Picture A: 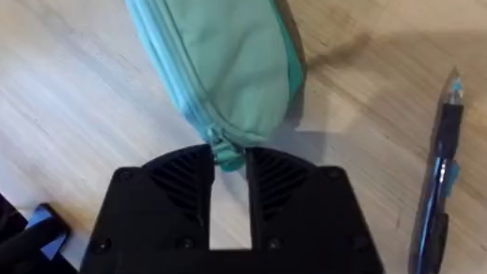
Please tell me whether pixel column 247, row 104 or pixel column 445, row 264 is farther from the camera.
pixel column 445, row 264
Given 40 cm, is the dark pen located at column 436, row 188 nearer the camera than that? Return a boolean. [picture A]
true
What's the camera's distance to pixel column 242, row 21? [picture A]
around 20.0 cm
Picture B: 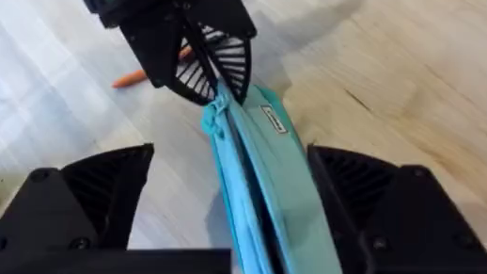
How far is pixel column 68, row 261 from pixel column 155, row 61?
around 16.9 cm
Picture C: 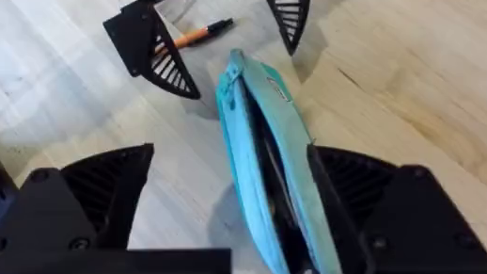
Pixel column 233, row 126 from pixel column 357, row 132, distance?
around 13.4 cm
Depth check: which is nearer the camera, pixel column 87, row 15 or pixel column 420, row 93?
pixel column 420, row 93
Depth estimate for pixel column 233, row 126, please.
around 35.4 cm
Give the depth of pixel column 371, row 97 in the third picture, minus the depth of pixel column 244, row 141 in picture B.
12.8 cm
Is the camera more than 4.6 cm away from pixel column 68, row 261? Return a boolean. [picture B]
true
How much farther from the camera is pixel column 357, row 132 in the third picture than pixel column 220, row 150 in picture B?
9.4 cm
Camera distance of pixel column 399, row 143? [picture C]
around 36.7 cm
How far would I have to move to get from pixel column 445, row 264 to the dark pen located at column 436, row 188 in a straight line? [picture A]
around 6.0 cm
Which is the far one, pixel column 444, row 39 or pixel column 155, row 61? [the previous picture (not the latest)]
pixel column 444, row 39
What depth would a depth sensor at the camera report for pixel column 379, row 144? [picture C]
around 37.0 cm
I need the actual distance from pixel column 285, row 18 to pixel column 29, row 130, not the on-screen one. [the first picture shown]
around 28.0 cm
